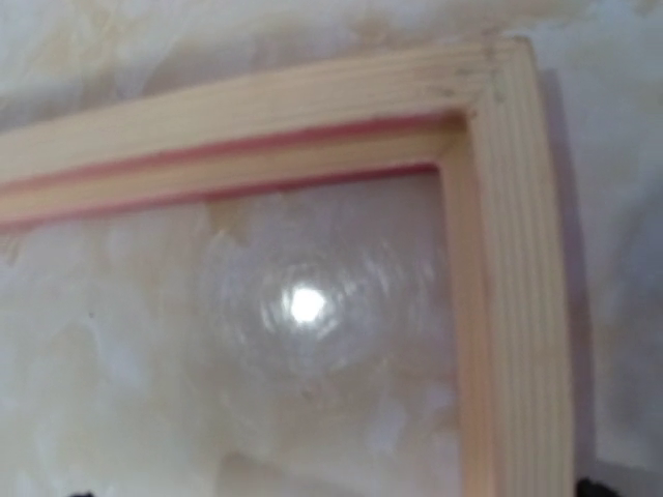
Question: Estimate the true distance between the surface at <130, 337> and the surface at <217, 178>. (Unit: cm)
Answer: 5.0 cm

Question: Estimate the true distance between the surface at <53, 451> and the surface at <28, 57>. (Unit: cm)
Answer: 12.6 cm

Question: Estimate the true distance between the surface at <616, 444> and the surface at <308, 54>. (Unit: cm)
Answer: 11.4 cm

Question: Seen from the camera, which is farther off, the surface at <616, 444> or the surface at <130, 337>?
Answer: the surface at <130, 337>

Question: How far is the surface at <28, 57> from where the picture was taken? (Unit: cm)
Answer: 15.6 cm

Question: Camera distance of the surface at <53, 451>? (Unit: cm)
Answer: 14.1 cm

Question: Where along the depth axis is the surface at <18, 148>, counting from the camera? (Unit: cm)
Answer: 12.7 cm

